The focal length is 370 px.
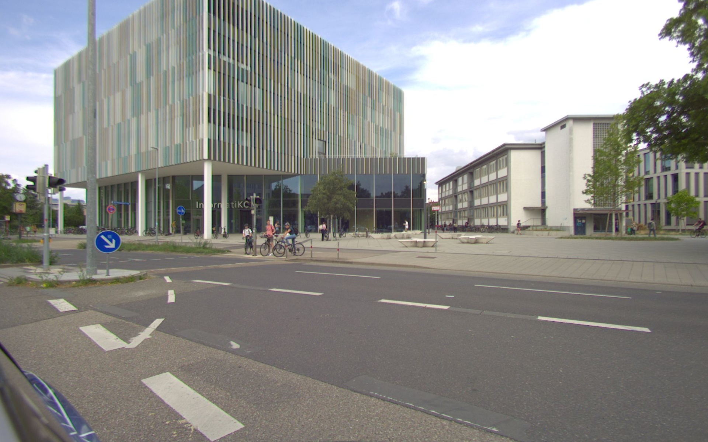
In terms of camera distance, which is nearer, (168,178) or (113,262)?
(113,262)

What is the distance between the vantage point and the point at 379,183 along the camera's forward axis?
49.6 metres

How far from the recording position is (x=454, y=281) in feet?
32.7

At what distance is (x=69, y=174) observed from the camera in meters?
59.3

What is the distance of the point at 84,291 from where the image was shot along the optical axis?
842cm

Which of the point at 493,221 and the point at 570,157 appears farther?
the point at 493,221

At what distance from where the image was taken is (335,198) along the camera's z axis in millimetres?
29045

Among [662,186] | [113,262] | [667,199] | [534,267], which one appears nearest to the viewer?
[534,267]

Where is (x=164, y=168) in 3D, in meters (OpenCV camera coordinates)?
(-21.51, -5.84, 43.01)

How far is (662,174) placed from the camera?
54046 mm

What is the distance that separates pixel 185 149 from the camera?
132 feet

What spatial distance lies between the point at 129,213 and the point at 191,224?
48.5ft

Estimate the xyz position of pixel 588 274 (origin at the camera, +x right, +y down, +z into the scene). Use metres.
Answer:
(7.39, 1.64, 11.34)

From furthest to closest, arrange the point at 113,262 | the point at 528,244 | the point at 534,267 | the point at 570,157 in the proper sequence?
1. the point at 570,157
2. the point at 528,244
3. the point at 113,262
4. the point at 534,267

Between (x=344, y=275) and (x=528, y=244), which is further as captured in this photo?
(x=528, y=244)

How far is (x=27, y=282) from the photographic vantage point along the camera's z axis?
9.25 meters

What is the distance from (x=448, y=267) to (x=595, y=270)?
183 inches

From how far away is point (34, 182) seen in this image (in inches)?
478

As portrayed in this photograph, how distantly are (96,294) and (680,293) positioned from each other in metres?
12.8

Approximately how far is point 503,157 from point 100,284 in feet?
161

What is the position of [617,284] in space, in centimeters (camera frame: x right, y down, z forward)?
(697, 162, 952)

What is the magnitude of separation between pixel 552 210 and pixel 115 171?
2226 inches

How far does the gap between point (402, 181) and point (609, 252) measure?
33.7 m
